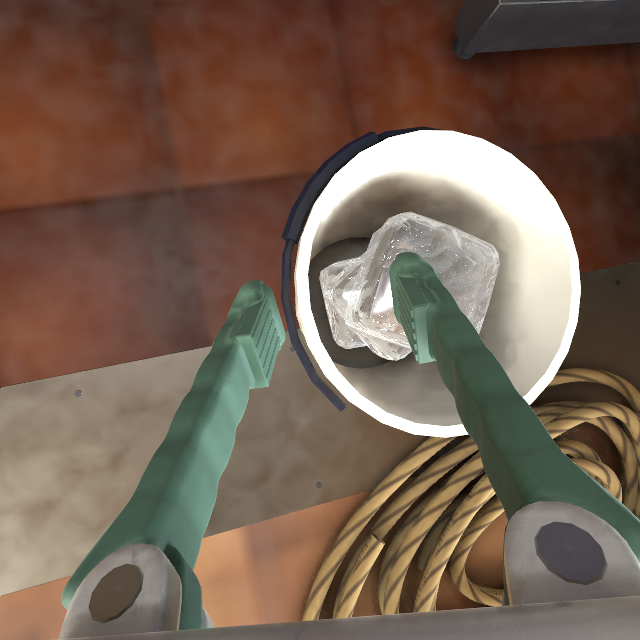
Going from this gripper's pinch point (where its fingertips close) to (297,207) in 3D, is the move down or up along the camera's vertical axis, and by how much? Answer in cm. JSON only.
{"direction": "up", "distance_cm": 8.9}

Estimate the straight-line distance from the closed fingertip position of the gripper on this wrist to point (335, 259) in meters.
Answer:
0.444

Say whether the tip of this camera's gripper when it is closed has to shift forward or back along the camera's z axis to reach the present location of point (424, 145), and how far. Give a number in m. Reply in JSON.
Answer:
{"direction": "forward", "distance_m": 0.187}

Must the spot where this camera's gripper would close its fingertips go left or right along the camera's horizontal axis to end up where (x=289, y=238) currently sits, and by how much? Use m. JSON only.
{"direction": "left", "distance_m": 0.033}

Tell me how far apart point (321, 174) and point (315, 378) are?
7.04 inches

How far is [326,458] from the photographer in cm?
60.4

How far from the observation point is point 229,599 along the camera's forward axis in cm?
57.3

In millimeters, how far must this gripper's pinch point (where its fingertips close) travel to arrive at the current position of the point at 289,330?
174

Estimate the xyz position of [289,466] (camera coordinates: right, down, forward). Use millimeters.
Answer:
(-46, 219, 593)

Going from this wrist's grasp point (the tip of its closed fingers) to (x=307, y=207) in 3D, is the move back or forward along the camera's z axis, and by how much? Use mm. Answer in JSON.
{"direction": "forward", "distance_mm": 166}

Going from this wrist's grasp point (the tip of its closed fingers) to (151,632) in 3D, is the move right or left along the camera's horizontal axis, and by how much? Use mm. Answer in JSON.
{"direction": "left", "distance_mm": 32}

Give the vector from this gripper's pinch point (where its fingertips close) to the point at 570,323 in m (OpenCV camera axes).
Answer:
(0.234, 0.011, 0.204)

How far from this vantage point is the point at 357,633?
0.050m

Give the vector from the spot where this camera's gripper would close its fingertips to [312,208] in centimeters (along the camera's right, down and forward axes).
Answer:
(-1.3, -8.6, 15.9)

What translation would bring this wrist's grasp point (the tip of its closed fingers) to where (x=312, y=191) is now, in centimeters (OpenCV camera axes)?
(-1.3, -10.3, 16.7)

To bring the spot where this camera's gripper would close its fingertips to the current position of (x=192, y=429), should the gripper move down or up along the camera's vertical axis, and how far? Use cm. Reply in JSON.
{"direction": "down", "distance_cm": 3.8}

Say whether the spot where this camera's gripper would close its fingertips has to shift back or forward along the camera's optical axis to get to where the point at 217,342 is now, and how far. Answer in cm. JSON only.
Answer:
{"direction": "back", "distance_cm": 3.1}

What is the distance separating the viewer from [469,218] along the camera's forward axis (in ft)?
1.535
